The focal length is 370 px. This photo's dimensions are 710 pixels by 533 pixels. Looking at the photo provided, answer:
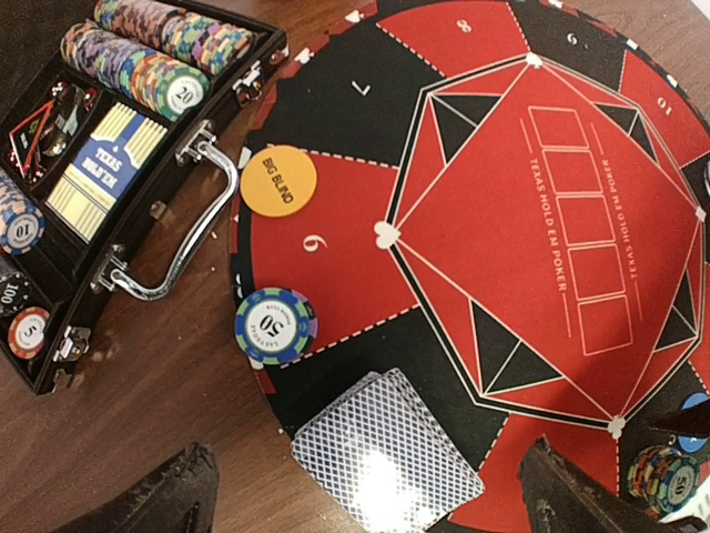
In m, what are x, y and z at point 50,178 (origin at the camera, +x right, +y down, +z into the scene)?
(-0.237, -0.074, 0.204)

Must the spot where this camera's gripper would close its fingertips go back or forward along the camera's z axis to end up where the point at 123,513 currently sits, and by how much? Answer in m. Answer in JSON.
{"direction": "back", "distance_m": 0.040}

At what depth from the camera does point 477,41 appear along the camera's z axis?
253 millimetres

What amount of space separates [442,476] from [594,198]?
213mm

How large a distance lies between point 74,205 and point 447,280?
0.250 meters

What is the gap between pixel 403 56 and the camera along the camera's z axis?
24.7cm

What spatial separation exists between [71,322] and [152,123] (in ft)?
0.454

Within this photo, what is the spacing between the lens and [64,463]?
0.615ft

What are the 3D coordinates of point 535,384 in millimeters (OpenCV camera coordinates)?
(105, 67, 209)

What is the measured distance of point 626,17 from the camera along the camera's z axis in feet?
0.922

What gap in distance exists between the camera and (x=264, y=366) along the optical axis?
0.205 m

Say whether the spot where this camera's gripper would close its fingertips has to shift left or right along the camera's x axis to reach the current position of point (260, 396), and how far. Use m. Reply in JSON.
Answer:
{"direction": "left", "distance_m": 0.063}

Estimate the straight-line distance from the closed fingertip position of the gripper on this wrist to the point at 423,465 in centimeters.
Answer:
9.1

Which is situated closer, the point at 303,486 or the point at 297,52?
the point at 303,486

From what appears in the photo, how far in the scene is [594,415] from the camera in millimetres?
206

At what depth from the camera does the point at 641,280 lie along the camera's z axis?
8.80 inches

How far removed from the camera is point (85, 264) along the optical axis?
0.584 ft

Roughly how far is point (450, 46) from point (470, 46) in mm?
17

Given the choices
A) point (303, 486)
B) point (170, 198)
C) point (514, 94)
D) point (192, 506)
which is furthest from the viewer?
point (514, 94)

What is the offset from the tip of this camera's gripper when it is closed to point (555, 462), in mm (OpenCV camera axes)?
(45, -7, -18)

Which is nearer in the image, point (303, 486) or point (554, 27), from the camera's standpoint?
point (303, 486)

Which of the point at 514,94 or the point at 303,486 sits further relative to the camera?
the point at 514,94

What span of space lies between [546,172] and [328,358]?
19.1cm

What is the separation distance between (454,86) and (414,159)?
7.3cm

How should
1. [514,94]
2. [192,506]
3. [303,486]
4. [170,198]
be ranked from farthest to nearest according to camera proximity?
1. [514,94]
2. [170,198]
3. [303,486]
4. [192,506]

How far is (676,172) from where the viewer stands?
242mm

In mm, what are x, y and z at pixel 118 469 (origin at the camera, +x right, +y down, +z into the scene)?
(-167, 129, 191)
